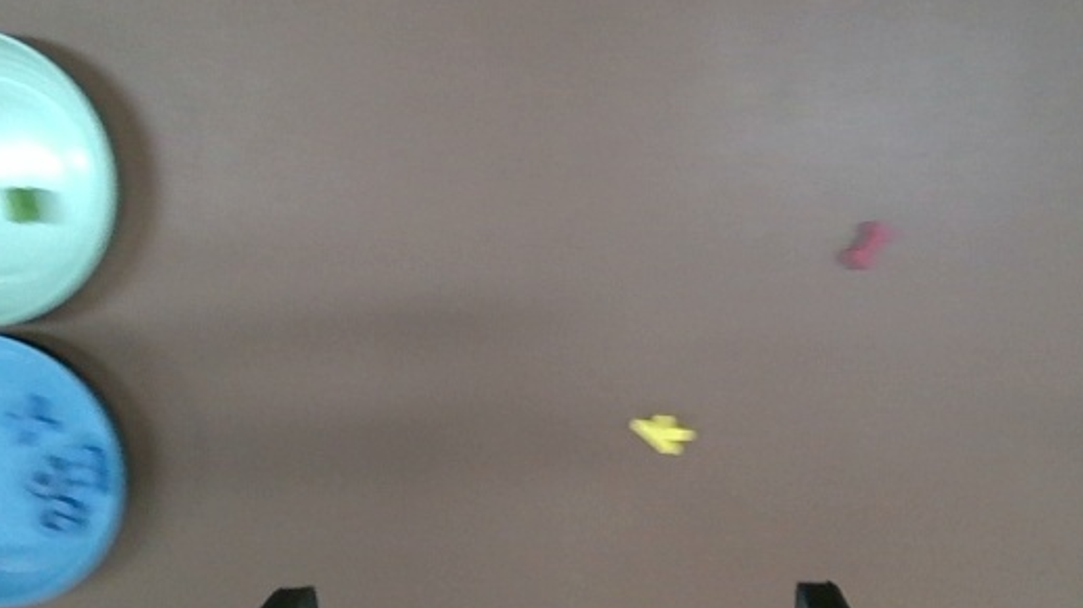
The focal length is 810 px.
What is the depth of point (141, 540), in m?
0.58
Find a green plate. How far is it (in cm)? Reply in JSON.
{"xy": [7, 270], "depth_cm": 55.4}
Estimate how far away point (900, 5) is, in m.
0.52
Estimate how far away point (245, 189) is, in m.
0.55
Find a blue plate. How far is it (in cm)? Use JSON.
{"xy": [30, 448], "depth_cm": 57.6}
